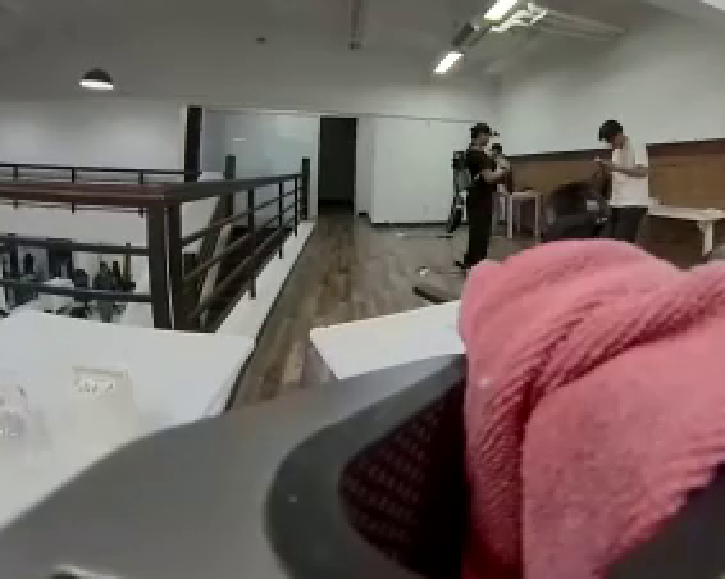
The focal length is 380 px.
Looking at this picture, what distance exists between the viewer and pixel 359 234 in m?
5.96

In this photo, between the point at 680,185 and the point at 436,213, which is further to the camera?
the point at 436,213

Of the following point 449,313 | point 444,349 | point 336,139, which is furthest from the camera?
point 336,139

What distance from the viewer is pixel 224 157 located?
5.59 metres

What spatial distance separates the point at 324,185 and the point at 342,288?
108.66 inches

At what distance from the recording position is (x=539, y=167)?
4.74 m

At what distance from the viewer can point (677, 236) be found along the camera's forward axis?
2.78m

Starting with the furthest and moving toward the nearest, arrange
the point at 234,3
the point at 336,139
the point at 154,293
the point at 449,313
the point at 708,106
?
1. the point at 336,139
2. the point at 234,3
3. the point at 708,106
4. the point at 154,293
5. the point at 449,313

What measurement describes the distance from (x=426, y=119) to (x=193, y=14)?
3646 mm

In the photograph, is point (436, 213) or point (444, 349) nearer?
point (444, 349)

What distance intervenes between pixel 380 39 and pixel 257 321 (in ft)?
14.11

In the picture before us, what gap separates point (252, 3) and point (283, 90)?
1.24 m

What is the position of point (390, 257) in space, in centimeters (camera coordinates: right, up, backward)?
(31.1, 35.6, -450.7)

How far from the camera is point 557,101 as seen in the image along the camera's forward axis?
13.552 ft

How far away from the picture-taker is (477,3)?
11.648 ft

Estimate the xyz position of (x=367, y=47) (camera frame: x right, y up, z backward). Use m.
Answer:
(-0.110, 3.324, -4.776)

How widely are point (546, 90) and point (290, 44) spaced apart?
3692 millimetres

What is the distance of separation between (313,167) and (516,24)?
354.2cm

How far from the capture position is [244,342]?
0.81 m

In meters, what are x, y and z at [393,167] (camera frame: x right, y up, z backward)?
(0.390, 1.719, -5.397)

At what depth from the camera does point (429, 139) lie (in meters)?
5.26

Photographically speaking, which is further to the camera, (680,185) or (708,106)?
(680,185)

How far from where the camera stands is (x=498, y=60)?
486.0 cm
